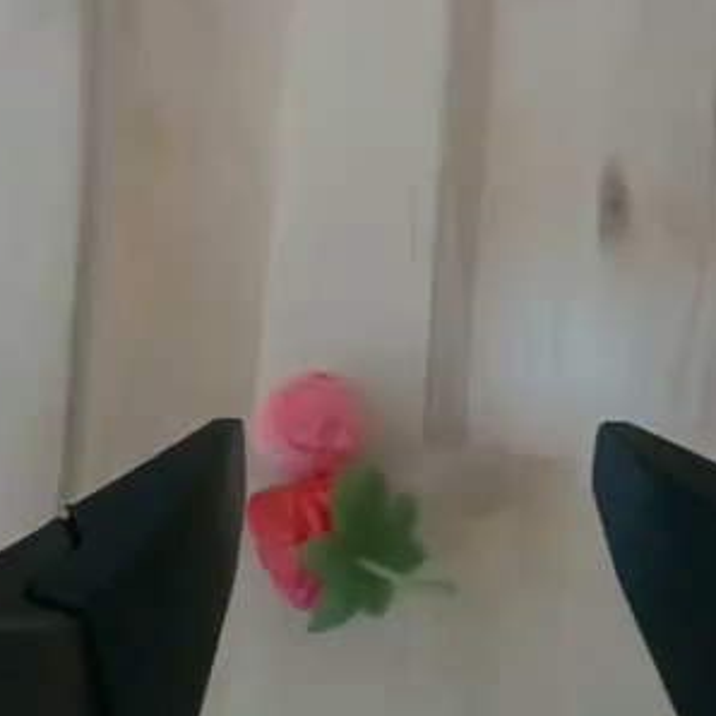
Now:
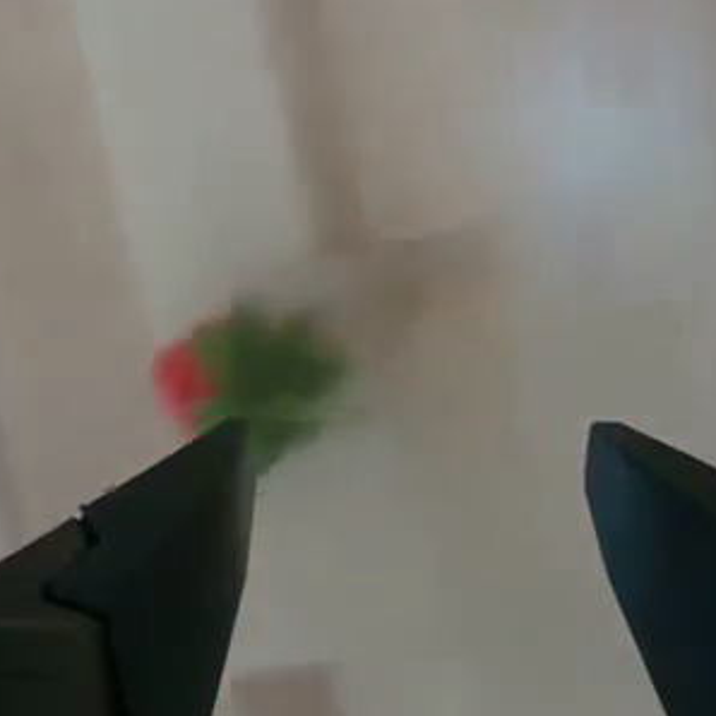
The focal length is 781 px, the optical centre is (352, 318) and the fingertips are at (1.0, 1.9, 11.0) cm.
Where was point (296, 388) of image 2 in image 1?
[381, 560]
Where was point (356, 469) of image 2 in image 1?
[408, 646]
